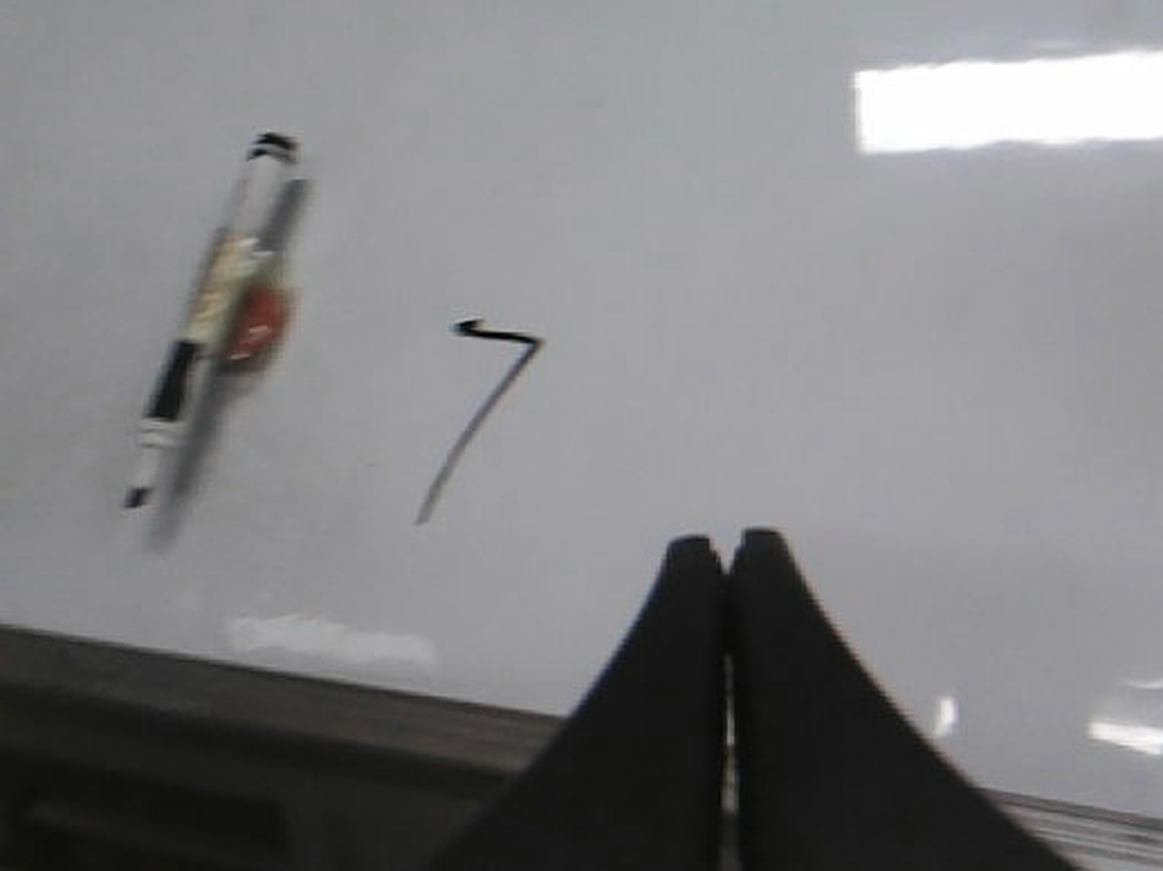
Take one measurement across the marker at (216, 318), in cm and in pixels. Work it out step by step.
True span ≈ 13.7 cm
Edge pixels: (143, 504), (288, 137)
Span in the image = √((288 − 143)² + (504 − 137)²) = 395 px
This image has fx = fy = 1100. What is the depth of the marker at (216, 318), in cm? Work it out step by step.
Distance from the camera = focal length × true span ÷ span in the image = 1100 × 13.7 ÷ 395 = 38.2 cm
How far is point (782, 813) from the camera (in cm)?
6.7
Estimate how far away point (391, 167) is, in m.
0.412
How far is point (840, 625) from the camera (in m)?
0.317
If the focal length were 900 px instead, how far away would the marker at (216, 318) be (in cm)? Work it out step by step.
Distance from the camera = focal length × true span ÷ span in the image = 900 × 13.7 ÷ 395 = 31.2 cm
